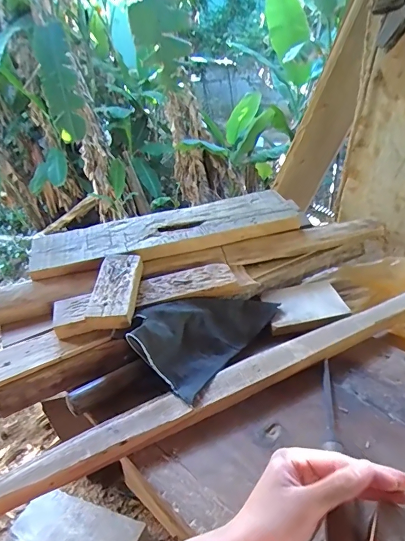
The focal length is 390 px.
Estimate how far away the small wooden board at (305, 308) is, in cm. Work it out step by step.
Endpoints: (270, 326), (350, 309)
Real size ≈ 12.7 cm
Size in pixels = √((350 - 270)² + (326 - 309)²) = 82 px
Distance = focal length · real size / size in pixels = 390 · 12.7 / 82 = 60.4 cm
